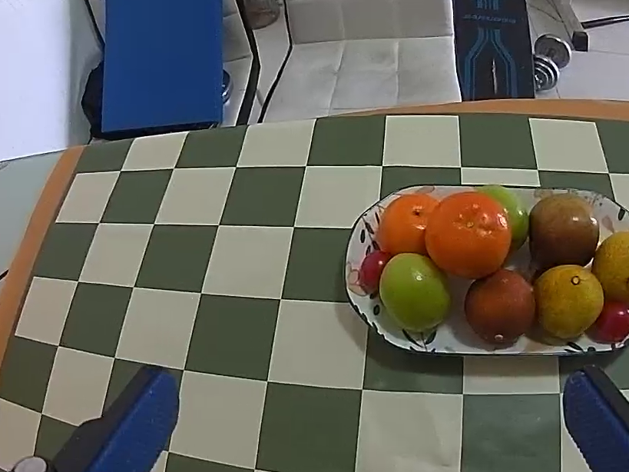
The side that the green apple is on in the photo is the right.
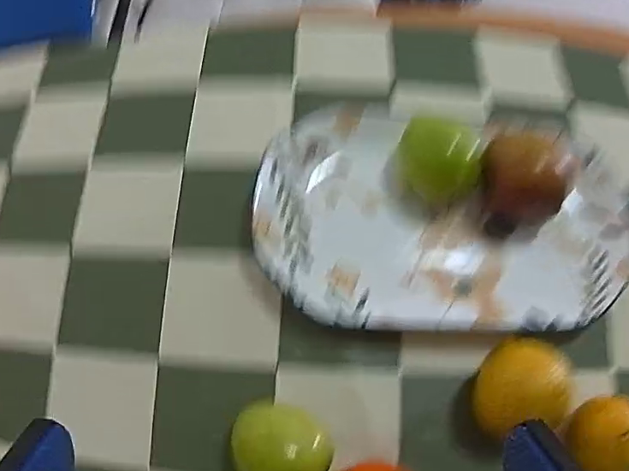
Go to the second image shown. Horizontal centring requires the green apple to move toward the left.
